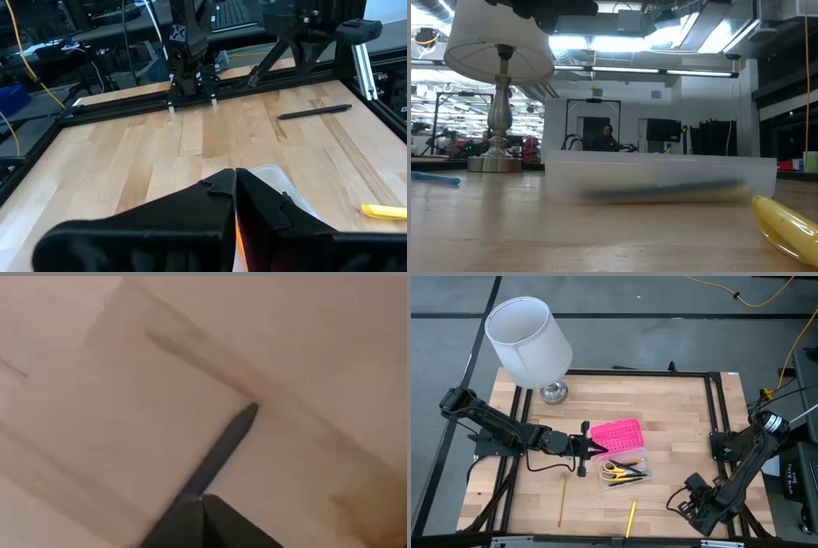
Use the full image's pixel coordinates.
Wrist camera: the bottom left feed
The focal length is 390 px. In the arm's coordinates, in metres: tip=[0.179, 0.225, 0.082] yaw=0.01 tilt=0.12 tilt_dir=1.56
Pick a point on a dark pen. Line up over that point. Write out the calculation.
Dark pen: pixel (223, 447)
Spot straight below the gripper: (183, 435)
Error right in the image ≈ 0.021 m
Error up in the image ≈ -0.007 m
Image right, in the arm's axes = (cos(yaw), sin(yaw)) = (cos(0.01), sin(0.01)) = (1.000, 0.010)
Image up, in the arm's axes = (-sin(yaw), cos(yaw)) = (-0.010, 1.000)
Move = error right * image right + error up * image up = 0.021 * (1.000, 0.010) + (-0.007) * (-0.010, 1.000) = (0.021, -0.007) m
Goal = tip + move = (0.179, 0.225) + (0.021, -0.007) = (0.200, 0.218) m
Length of the move = sqrt(0.021^2 + (-0.007)^2) = 0.022 m
Lined up before the move (within 0.02 m)? 0.022 >= 0.02, so no
